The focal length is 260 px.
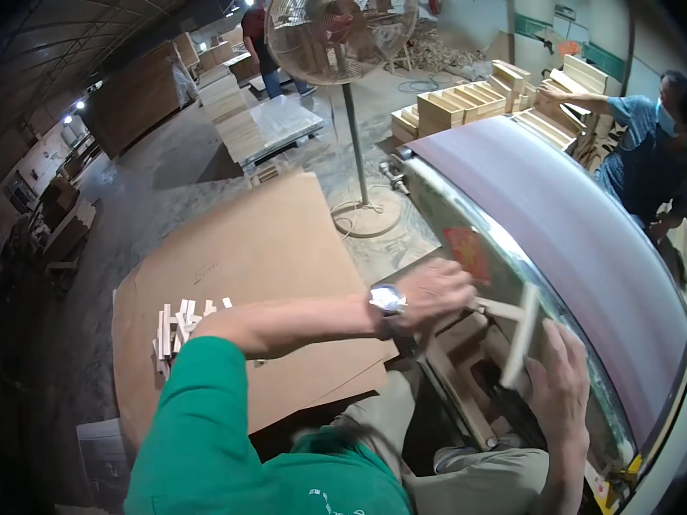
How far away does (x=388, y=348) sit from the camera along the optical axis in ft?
1.859

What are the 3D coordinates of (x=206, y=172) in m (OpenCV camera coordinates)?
(-1.345, -0.847, 2.258)

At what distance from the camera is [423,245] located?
1316mm

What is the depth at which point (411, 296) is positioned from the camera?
0.304 meters

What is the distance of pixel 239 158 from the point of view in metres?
1.852

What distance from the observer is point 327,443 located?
1.389ft

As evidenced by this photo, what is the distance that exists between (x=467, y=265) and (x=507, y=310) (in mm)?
268

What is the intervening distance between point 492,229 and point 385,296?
31.9 centimetres

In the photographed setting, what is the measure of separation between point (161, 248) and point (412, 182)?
1093 mm

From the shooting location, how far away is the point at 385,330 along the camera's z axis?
0.966 feet

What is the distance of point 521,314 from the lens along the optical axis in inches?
11.87

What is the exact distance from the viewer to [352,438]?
1.425ft

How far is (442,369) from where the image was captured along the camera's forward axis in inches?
21.05

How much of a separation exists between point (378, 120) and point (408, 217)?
1.219 metres

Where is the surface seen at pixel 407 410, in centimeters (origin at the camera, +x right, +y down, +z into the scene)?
(15.6, 36.5, 54.1)

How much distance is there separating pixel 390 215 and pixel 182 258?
1.099 meters

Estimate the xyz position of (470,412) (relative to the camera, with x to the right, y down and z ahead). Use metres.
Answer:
(0.283, 0.341, 0.460)
